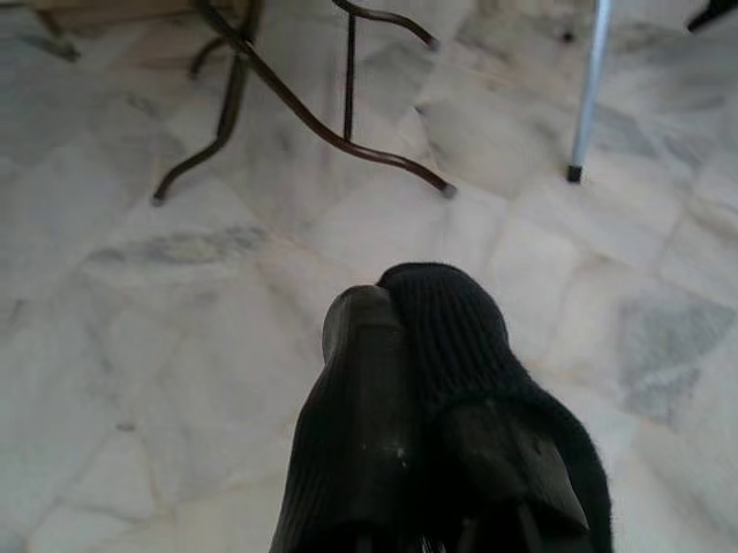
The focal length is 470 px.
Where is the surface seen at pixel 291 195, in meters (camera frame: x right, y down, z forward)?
(-0.168, -0.163, 0.948)

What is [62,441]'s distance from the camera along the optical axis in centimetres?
77.8

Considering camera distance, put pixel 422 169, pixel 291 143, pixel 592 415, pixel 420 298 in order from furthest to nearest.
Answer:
pixel 291 143, pixel 422 169, pixel 592 415, pixel 420 298

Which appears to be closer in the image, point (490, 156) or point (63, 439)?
point (63, 439)

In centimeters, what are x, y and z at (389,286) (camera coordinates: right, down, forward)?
(0.3, 0.2, 9.0)

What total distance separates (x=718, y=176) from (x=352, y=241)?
693 mm

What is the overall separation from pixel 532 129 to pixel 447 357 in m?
1.003

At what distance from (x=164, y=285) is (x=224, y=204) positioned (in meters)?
0.200

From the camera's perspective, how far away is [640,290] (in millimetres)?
791

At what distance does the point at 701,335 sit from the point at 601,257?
19.4 centimetres

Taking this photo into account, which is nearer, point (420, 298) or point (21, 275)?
point (420, 298)

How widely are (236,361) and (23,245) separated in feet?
1.816

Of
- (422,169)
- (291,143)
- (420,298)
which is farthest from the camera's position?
(291,143)

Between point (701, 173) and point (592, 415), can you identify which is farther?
point (701, 173)

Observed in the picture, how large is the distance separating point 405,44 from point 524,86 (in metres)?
0.320

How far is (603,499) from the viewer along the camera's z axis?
70 mm

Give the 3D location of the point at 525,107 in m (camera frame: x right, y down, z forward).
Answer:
(0.321, -0.359, 0.996)

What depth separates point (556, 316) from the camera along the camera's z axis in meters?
0.784

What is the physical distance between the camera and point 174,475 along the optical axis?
0.723 m

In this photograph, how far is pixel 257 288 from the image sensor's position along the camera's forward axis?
2.806 ft

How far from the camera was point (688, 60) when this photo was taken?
1011mm

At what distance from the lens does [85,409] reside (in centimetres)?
79.6

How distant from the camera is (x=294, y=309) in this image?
32.66 inches
